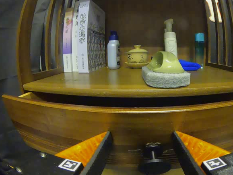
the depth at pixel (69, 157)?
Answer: 9.4 cm.
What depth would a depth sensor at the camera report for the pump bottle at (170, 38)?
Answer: 38.9 cm.
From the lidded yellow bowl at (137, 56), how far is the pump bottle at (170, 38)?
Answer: 13.9 cm.
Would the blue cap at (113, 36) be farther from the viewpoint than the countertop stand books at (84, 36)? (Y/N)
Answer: Y.
